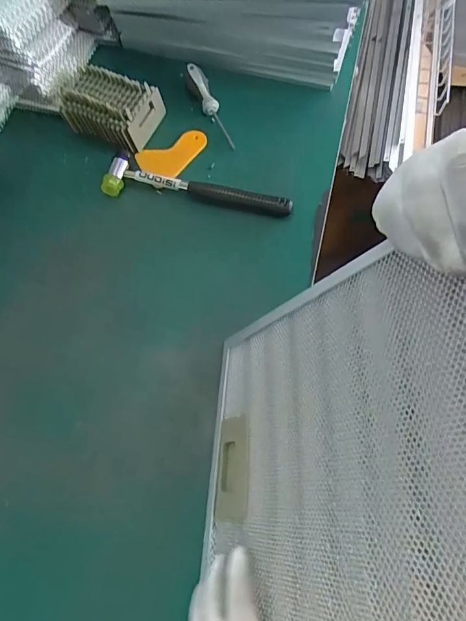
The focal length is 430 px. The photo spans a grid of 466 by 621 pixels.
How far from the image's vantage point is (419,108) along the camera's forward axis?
0.87 m

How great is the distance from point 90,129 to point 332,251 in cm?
74.8

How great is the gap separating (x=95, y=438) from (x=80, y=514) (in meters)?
0.07

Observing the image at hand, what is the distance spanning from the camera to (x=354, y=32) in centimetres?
67.0

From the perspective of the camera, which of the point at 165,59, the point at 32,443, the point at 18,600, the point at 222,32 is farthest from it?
the point at 165,59

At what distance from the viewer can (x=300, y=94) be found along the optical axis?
0.64m

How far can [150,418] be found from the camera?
447 mm

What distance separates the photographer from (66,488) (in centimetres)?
43.0

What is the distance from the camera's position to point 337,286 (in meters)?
0.32

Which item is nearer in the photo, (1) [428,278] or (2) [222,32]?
(1) [428,278]

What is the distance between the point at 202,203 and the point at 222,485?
0.34 metres

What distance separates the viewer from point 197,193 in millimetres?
546

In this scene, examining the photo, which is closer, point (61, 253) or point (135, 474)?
point (135, 474)

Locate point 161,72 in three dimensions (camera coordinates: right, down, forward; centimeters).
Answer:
(-11.3, -37.4, 66.9)

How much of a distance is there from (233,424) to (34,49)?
518mm

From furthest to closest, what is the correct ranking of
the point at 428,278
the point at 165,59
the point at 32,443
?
the point at 165,59 > the point at 32,443 > the point at 428,278

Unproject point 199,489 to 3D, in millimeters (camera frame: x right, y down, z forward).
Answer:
(-34, 183, 435)

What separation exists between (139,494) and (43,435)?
0.384 feet

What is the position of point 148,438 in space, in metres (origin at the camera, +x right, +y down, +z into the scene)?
(-0.089, 0.134, 0.445)

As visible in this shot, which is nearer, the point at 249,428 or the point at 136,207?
the point at 249,428

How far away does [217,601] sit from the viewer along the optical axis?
0.32m

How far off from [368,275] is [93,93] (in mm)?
483

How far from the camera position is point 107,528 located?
421 mm
